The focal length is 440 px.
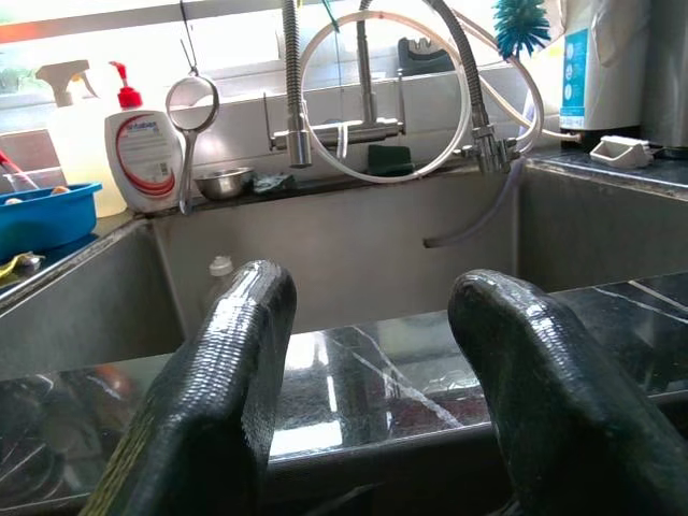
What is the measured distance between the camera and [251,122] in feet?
2.007

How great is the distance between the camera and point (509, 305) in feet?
0.255

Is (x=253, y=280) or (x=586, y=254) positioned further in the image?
(x=586, y=254)

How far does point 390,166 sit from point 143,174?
1.084 ft

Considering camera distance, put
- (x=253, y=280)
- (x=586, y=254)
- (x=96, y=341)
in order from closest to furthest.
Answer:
(x=253, y=280)
(x=96, y=341)
(x=586, y=254)

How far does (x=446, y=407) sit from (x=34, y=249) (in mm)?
452

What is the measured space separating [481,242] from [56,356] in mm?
526

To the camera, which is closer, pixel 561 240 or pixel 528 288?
pixel 528 288

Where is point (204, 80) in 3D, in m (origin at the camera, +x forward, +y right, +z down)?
(0.579, -0.195, -0.235)

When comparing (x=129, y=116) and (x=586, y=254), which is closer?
(x=586, y=254)

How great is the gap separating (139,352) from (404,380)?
423mm

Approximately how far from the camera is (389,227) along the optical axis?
613 millimetres

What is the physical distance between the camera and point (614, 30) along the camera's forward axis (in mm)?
483

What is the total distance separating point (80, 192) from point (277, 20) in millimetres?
367

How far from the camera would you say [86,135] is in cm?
56.1

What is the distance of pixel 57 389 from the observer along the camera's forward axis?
18.1 centimetres

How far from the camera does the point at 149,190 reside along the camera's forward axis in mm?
565

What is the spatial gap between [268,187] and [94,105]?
248 mm

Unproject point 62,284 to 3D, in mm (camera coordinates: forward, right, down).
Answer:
(373, -251, 27)

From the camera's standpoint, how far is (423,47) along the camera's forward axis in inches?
25.51

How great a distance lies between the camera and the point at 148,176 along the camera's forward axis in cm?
56.1

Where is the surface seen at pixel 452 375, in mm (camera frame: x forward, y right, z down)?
(158, 38, 45)

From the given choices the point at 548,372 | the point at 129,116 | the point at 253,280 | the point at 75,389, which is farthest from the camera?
the point at 129,116
